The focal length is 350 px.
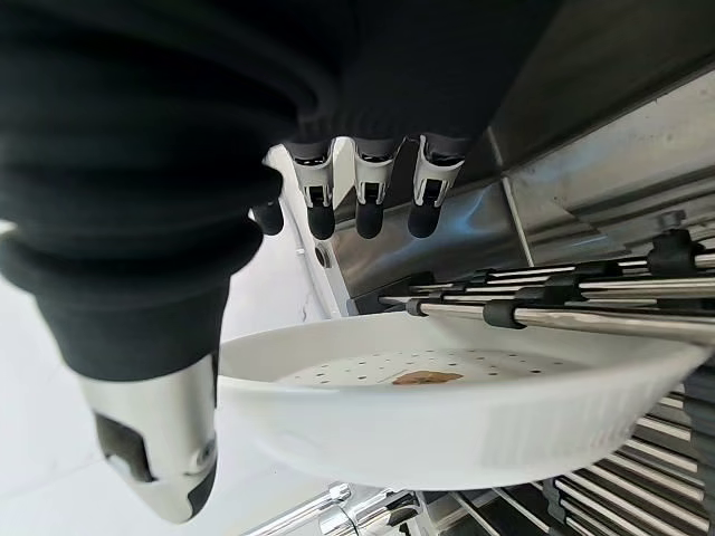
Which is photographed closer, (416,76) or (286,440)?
(416,76)

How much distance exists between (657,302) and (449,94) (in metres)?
0.098

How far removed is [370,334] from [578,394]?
0.551ft

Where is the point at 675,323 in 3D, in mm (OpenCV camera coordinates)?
(97, 11, 102)

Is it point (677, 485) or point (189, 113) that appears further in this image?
point (677, 485)

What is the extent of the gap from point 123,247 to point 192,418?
39 mm

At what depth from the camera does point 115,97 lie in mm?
38

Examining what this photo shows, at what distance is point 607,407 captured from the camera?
9.3 centimetres

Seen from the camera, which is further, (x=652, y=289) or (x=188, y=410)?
(x=652, y=289)

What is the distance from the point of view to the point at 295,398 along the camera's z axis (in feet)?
0.310

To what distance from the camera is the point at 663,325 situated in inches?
4.13

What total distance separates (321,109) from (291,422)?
0.262 feet

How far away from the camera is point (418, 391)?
86mm

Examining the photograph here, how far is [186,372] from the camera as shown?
64 mm

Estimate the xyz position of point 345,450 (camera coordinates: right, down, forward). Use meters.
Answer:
(0.002, 0.046, 0.100)

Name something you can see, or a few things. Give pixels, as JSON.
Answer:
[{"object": "plate", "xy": [468, 414]}]

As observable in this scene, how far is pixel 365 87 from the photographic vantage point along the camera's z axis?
0.069m

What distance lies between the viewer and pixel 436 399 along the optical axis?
0.086m
